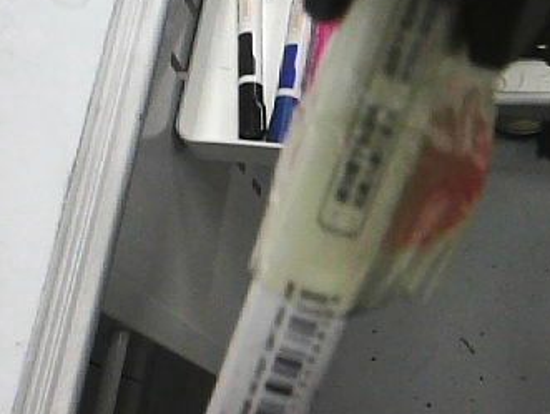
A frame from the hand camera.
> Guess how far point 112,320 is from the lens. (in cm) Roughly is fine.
Maybe 37 cm.
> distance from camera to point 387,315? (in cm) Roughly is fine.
Approximately 111 cm.
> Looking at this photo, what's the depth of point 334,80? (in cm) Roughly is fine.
It's roughly 10 cm from the lens.
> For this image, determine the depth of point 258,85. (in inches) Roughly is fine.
That's 18 in.
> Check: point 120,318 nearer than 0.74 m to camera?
Yes.
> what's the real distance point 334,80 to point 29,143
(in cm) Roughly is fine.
Best guess: 20 cm.
